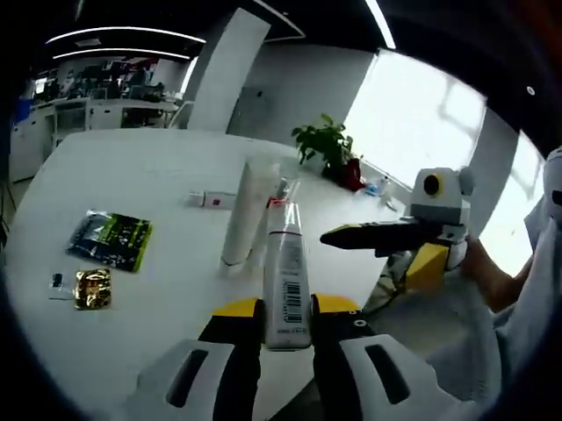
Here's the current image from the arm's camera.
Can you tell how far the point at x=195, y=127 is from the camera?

241.7 cm

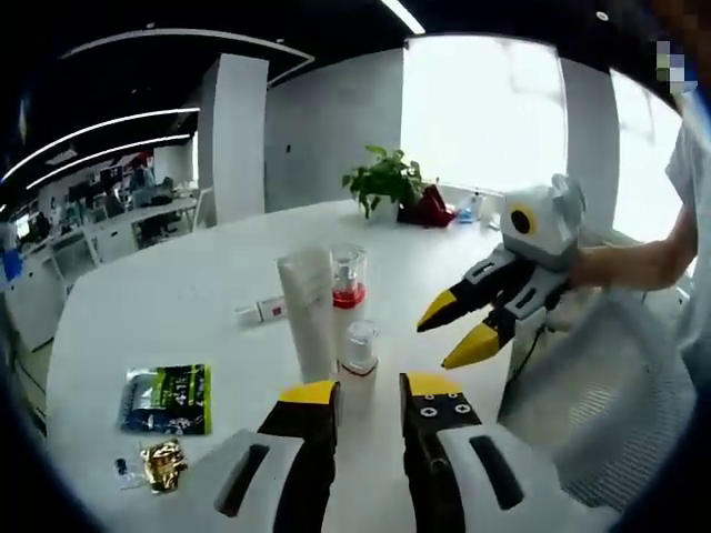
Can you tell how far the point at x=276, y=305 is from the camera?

38.3 cm

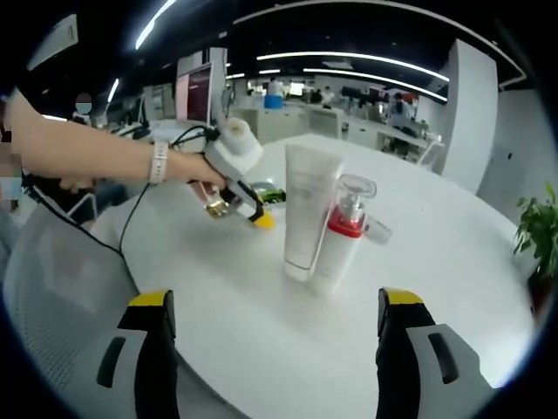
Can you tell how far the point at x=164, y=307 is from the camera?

7.7 cm

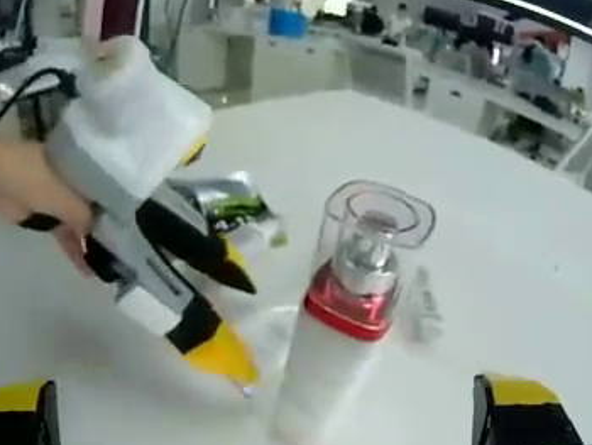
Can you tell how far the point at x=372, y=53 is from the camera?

188.3 cm

